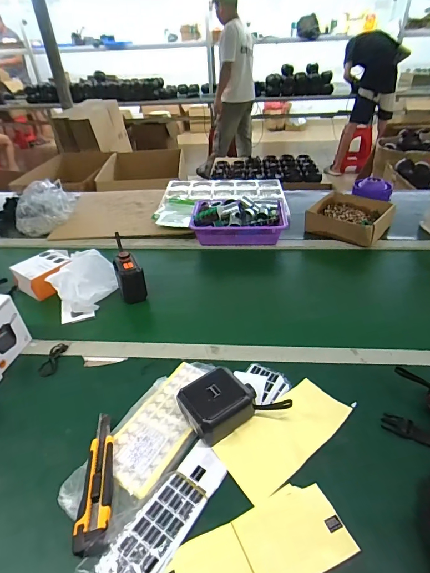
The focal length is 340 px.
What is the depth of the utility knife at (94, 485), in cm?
46.0
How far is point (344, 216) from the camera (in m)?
1.01
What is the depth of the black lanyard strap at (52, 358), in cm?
65.1
